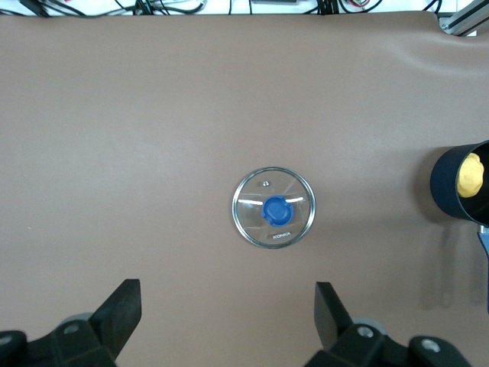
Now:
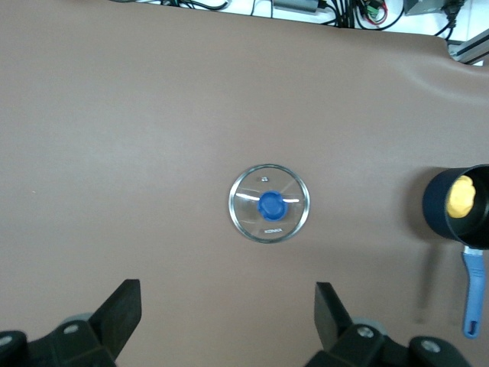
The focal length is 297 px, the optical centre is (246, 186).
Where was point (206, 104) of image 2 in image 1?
[195, 113]
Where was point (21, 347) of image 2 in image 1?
on the gripper
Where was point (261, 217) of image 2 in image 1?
[267, 223]
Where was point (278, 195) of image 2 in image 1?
[282, 199]
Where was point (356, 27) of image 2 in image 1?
[340, 12]
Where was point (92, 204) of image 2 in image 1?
[92, 231]
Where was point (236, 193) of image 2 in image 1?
[238, 201]
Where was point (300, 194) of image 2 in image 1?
[304, 192]
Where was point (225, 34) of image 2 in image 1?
[205, 37]
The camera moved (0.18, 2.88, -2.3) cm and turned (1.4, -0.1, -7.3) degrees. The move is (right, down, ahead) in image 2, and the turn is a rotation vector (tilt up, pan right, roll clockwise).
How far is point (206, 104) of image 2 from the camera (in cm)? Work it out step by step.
Same point in image 1: (195, 113)
Lens distortion: small
With the camera's turn undone = (195, 113) rotated by (-1.4, 0.1, 7.3) degrees = (205, 115)
Shift in y = 115 - 104 = 11 px
Pixels from centre = 115 - 186 = -71 px
Depth = (focal length * move down - pixels from centre * move ahead) / shift = (297 * 2.88 - (-71) * (-2.3)) / 11 = (855.36 - 163.3) / 11 = 692.06 / 11 = 62.9 cm
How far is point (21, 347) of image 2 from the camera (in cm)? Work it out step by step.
Same point in image 1: it moves with the camera, so can't triangulate
Estimated depth ~ 9.9 cm
